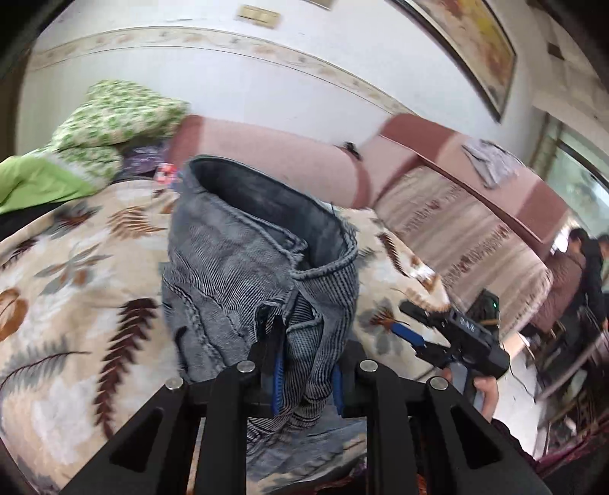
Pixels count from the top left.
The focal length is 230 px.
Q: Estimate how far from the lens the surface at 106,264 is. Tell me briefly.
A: 12.0 in from the camera.
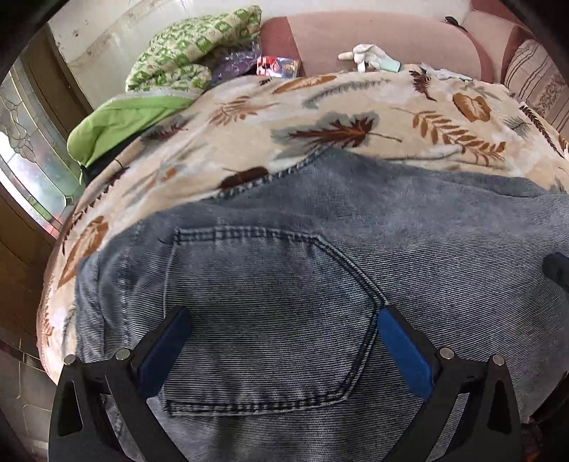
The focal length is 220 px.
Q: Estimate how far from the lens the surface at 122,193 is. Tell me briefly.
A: 11.9 in from the camera.
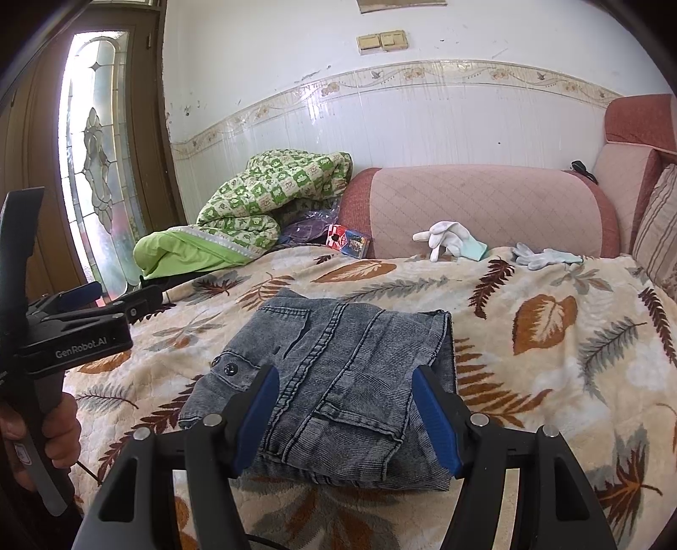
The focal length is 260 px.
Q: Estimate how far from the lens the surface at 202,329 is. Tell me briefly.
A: 15.6 in from the camera.
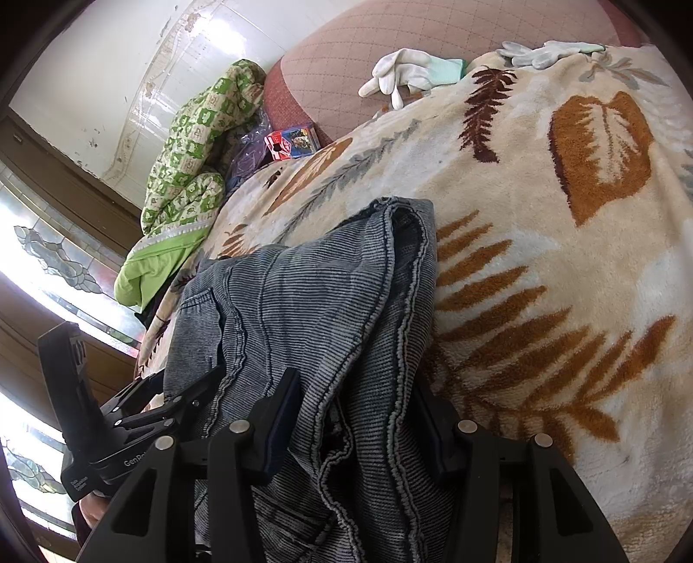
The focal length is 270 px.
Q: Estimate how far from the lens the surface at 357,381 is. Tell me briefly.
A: 3.7 in from the camera.
